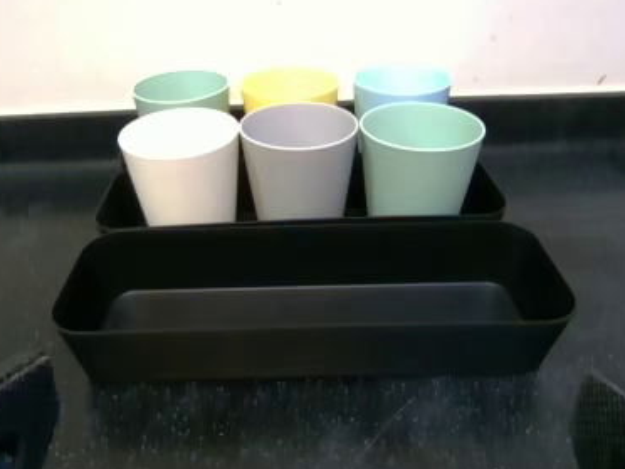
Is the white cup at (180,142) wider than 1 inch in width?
yep
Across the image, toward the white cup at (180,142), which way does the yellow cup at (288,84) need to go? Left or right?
left
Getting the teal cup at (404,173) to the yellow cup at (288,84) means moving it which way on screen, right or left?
left
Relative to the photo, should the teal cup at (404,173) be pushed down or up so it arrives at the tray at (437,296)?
down
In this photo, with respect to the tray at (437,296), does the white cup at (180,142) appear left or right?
left
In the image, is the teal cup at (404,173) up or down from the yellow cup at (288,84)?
down
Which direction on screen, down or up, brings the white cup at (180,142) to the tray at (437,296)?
down
